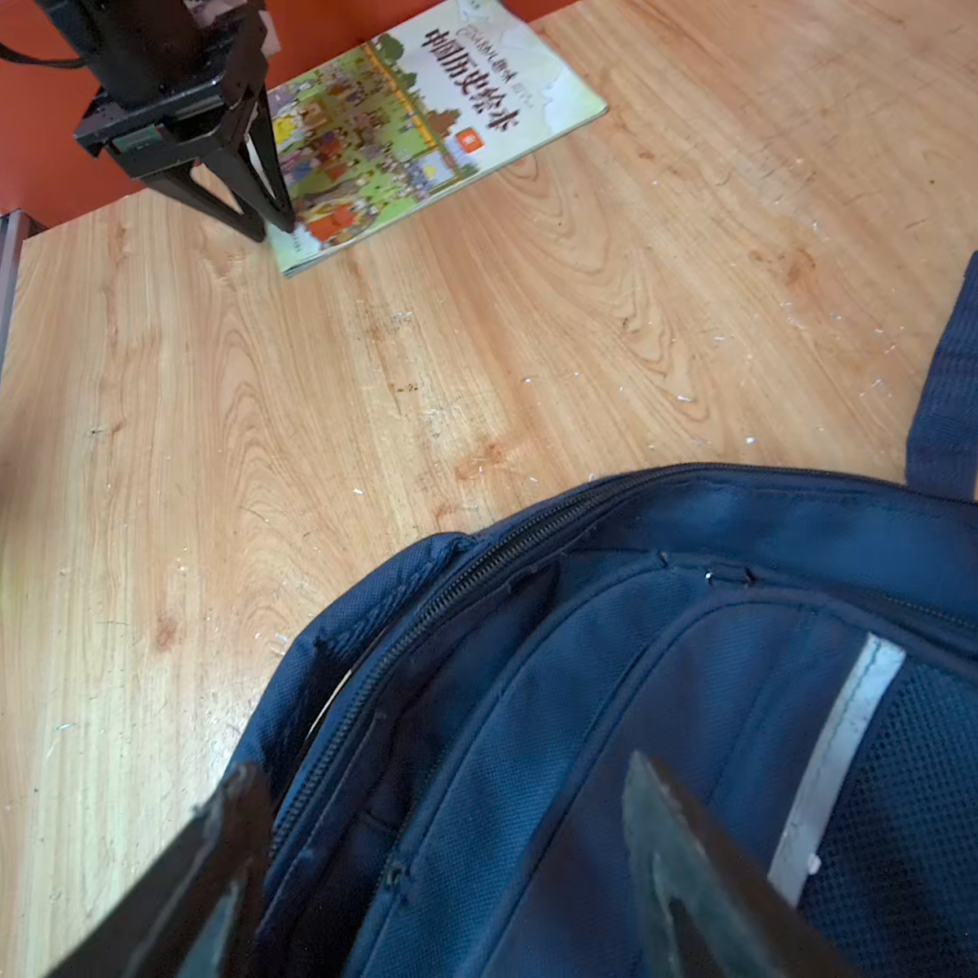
Query: If the image were flipped top to bottom before planning, on which side, right or left, would the bag at pixel column 659, row 678 appear?
Result: right
Query: Taking x to grow rightward, would the offset dx = x_centre - x_object for the bag at pixel column 659, row 678 be negative or positive?
Result: negative
